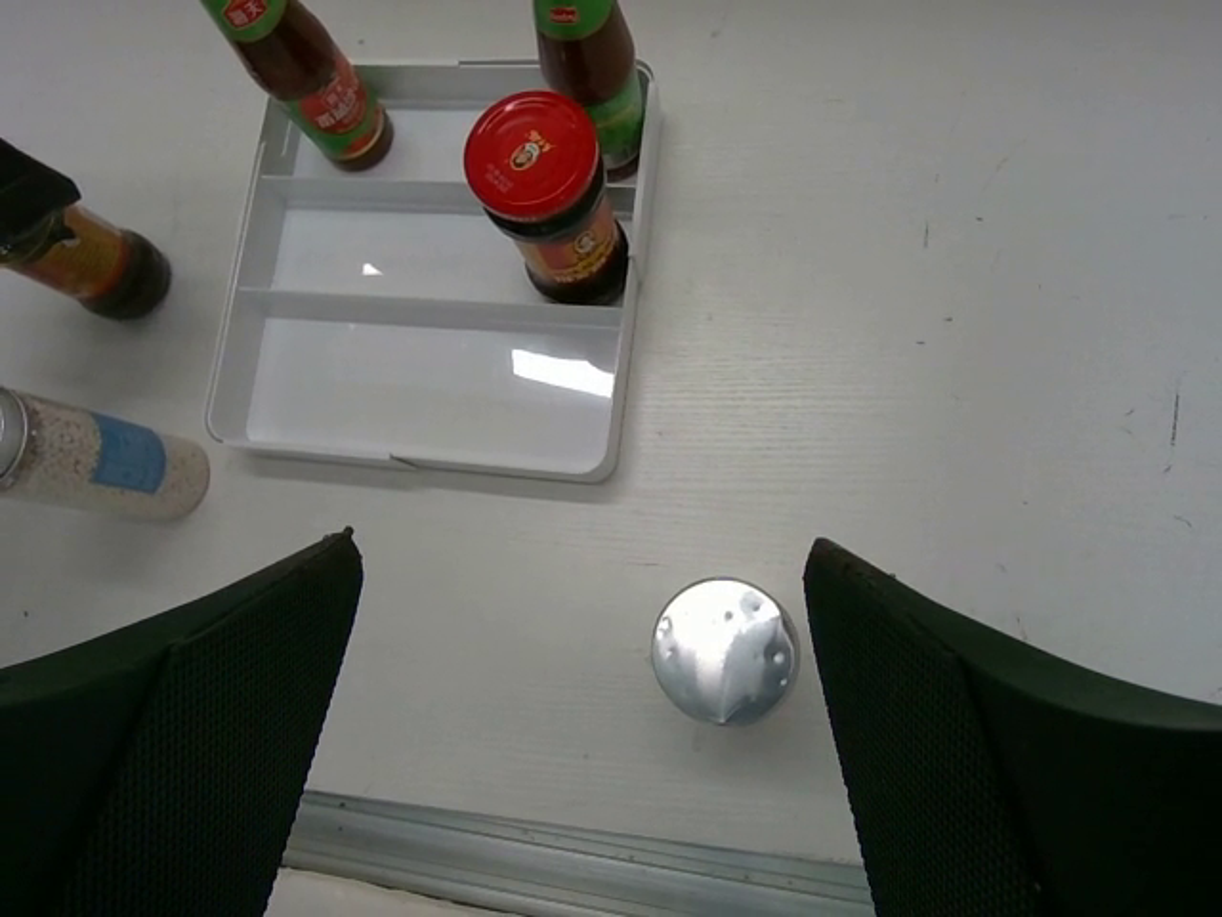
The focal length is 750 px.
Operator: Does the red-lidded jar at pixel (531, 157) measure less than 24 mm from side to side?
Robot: Nope.
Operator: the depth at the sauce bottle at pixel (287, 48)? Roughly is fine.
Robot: 42 cm.
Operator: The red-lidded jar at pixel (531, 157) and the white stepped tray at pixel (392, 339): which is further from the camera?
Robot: The white stepped tray.
